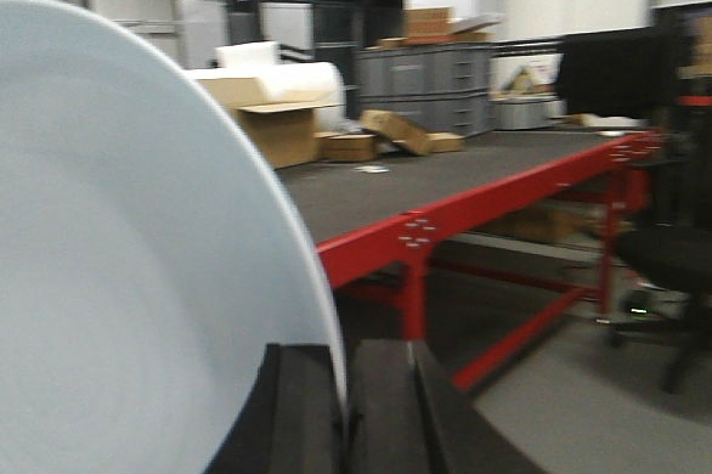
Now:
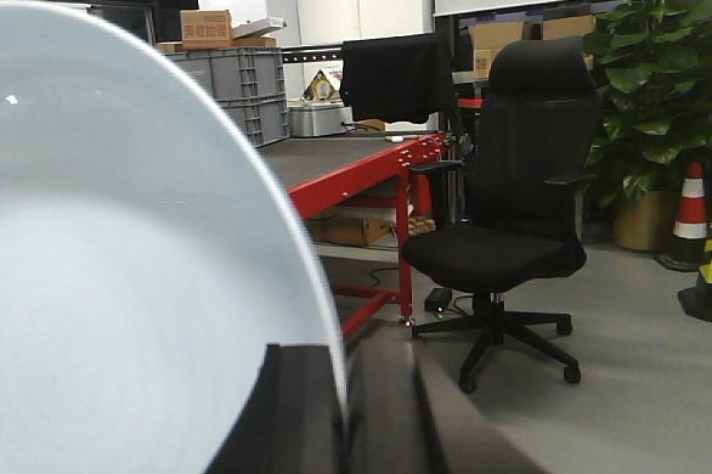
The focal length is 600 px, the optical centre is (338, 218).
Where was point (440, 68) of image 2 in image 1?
[666, 62]
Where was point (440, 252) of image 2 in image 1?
[658, 253]
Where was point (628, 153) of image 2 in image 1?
out of view
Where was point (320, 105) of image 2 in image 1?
[525, 98]
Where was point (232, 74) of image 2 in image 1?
[447, 68]
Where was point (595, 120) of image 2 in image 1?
out of view
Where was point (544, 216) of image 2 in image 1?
out of view
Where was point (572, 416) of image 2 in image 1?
out of view
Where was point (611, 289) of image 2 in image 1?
out of view
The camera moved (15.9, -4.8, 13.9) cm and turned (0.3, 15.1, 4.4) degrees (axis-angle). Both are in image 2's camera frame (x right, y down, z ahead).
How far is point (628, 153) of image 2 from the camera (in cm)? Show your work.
In image 1: out of view, so can't triangulate
Depth by eye ≈ 298.2 cm
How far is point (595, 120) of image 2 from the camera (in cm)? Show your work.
In image 1: out of view, so can't triangulate
Depth by eye ≈ 210.5 cm
